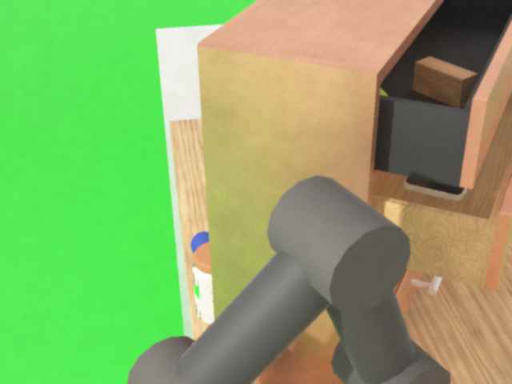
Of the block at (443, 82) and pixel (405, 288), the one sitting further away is pixel (405, 288).
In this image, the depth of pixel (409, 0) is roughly 81.7 cm.
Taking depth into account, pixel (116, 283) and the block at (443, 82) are 155.4 cm apart.
